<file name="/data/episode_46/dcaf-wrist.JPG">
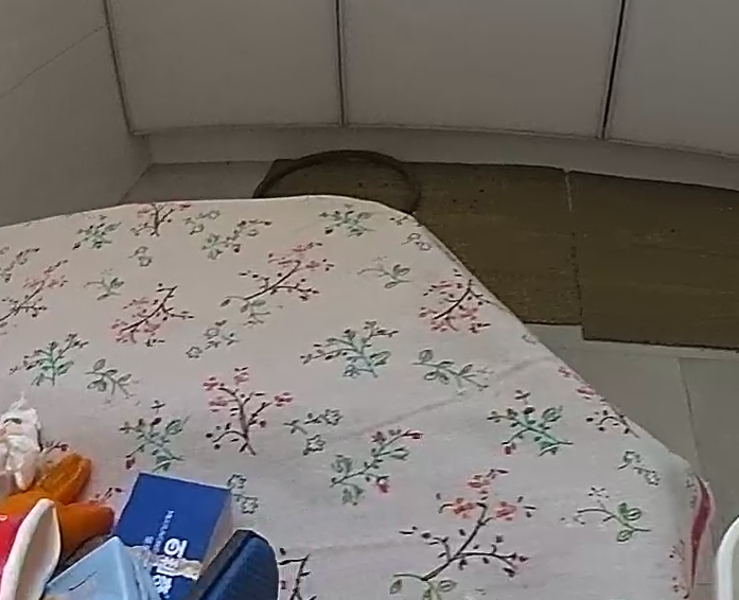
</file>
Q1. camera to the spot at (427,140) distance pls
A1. ~102.8 centimetres

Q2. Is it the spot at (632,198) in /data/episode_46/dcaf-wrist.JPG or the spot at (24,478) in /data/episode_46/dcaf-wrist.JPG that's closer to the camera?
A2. the spot at (24,478) in /data/episode_46/dcaf-wrist.JPG

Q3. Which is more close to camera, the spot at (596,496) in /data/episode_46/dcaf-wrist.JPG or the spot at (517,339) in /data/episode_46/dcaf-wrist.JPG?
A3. the spot at (596,496) in /data/episode_46/dcaf-wrist.JPG

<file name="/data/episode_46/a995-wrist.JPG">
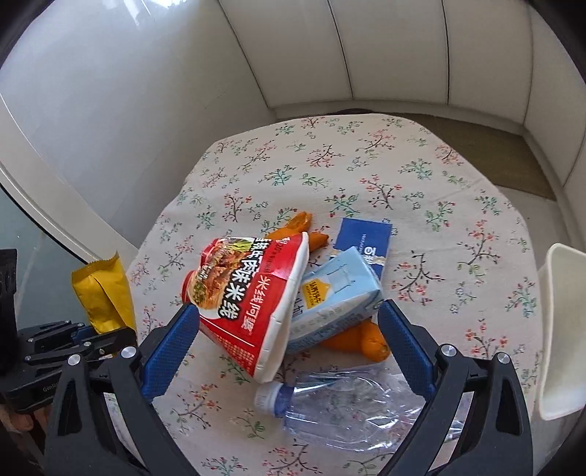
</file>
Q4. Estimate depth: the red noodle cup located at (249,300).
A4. ~14.5 centimetres

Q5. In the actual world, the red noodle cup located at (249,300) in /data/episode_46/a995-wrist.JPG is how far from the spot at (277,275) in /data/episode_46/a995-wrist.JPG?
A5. ~2.6 centimetres

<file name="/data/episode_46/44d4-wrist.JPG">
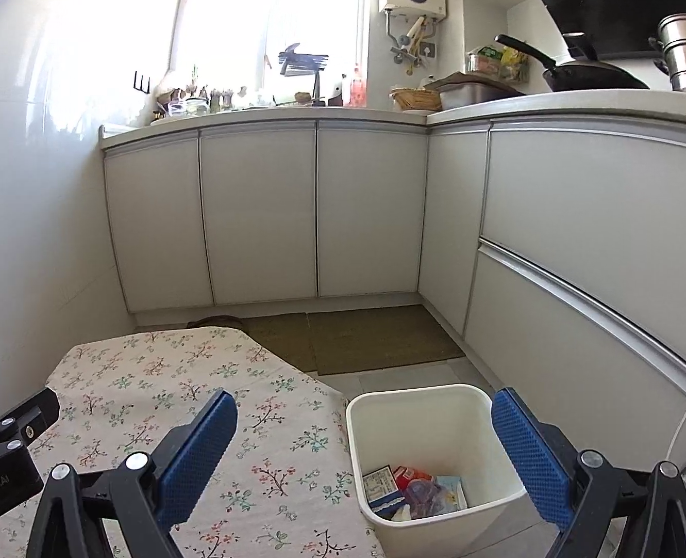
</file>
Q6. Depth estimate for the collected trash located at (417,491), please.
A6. ~44.2 centimetres

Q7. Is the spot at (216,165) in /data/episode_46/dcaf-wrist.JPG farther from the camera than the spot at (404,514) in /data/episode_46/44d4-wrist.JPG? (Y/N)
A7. Y

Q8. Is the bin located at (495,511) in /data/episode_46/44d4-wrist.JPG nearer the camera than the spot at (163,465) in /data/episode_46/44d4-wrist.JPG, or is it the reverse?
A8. the spot at (163,465) in /data/episode_46/44d4-wrist.JPG

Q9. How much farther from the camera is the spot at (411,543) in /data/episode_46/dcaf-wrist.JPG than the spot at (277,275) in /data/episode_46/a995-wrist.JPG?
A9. 13.2 centimetres

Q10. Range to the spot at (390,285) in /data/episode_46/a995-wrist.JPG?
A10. ~20.1 centimetres

